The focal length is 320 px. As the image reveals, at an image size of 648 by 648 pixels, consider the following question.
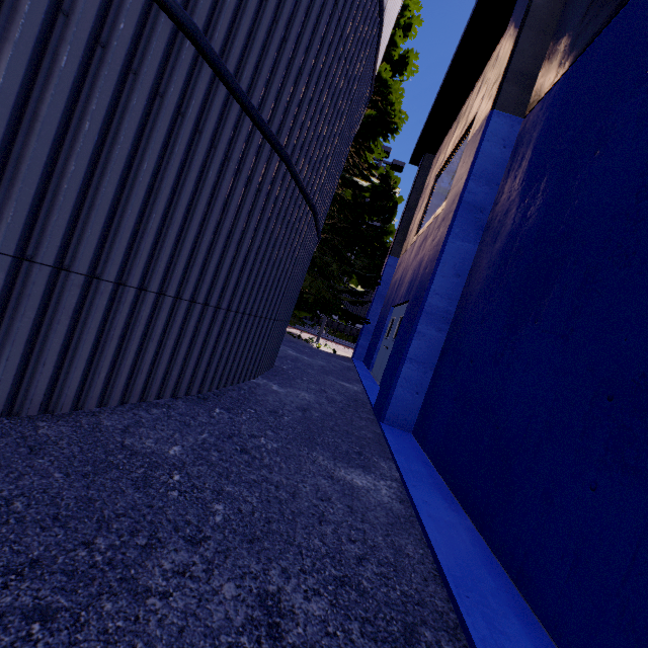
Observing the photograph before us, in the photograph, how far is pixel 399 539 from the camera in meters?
2.18

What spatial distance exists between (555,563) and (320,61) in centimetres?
482

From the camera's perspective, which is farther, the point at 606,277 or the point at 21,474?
the point at 606,277

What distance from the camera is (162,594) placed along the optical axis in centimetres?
126

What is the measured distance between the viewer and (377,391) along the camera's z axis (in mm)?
7832

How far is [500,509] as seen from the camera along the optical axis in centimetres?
239

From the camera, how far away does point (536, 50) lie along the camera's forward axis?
4.86 metres

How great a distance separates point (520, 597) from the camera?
6.35ft

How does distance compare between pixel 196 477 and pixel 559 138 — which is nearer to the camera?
pixel 196 477

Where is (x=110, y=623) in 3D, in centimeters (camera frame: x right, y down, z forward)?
(-73, 102, 110)

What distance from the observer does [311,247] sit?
6031 millimetres

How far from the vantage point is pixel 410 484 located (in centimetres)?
302

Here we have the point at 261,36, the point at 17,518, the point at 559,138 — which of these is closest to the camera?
the point at 17,518

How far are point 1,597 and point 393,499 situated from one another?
7.83ft

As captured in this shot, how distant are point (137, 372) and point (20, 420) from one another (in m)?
0.80

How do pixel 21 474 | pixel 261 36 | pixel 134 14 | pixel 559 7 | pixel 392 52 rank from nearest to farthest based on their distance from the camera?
1. pixel 21 474
2. pixel 134 14
3. pixel 261 36
4. pixel 559 7
5. pixel 392 52

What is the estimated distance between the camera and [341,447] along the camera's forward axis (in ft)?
11.4

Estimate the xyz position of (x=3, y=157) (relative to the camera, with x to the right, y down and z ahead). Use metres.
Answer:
(-1.65, -0.86, 1.67)

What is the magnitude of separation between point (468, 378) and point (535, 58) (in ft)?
16.4

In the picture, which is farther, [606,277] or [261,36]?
[261,36]

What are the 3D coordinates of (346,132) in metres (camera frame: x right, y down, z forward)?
(0.39, -3.24, 5.48)

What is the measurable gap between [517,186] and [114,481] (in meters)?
5.09

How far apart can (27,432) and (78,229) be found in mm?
1264
